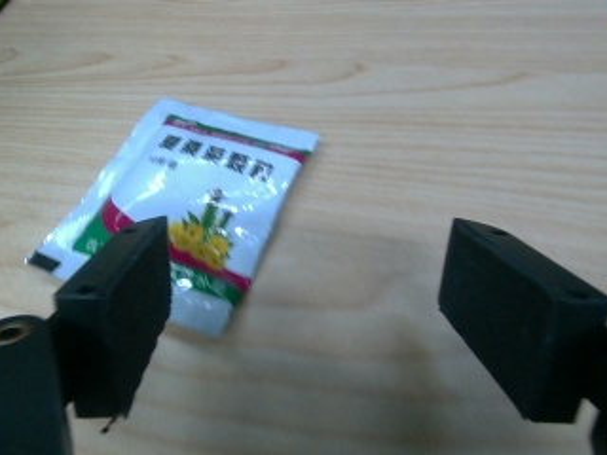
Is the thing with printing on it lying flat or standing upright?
It is lying flat.
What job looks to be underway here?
Probably getting ready to pick up a packet
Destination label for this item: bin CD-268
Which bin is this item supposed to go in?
Bin CD-268
What distance separates the spot at pixel 367,347 from the camera in m? Number only.
0.118
Need depth of the white sachet at 190,207 from the camera. Report lengths in m. Number only.
0.135
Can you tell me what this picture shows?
A shiny white packet with green and dark red bands, Chinese characters and a yellow plant picture rests on a pale wood-grain surface, with two black gripper fingers in front.
The spot at pixel 380,122 from the white sachet at 190,207, distance in m? Number only.
0.080
